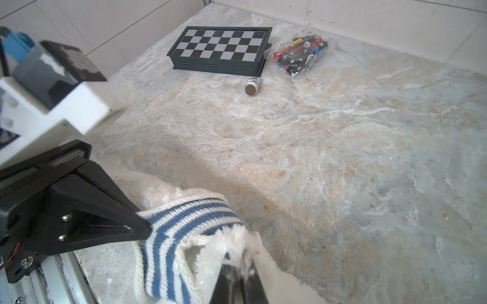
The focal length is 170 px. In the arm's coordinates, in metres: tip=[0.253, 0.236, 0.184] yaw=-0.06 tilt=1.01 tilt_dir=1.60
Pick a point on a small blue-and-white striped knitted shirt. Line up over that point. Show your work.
Small blue-and-white striped knitted shirt: pixel (200, 216)
Spot straight below the gripper: (251, 269)
Error right in the image ≈ -0.036 m
Error up in the image ≈ 0.036 m
Image right, in the arm's axes = (cos(yaw), sin(yaw)) = (cos(-0.06), sin(-0.06)) = (0.998, -0.060)
Image up, in the arm's axes = (-sin(yaw), cos(yaw)) = (0.060, 0.998)
Move = error right × image right + error up × image up = -0.036 × (0.998, -0.060) + 0.036 × (0.060, 0.998) = (-0.034, 0.038) m
New position = tip + move = (0.253, 0.236) + (-0.034, 0.038) = (0.219, 0.274) m
Length of the move = √((-0.034)² + 0.038²) = 0.051 m
Already lined up (within 0.02 m)? 0.051 ≥ 0.02, so no
